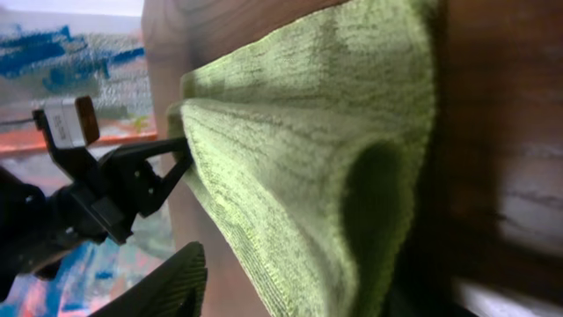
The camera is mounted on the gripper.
**Gripper-to-cloth @ (292,183) alignment offset, please. [centimetres]**
right by 0.4 centimetres, then up by 2.9 centimetres

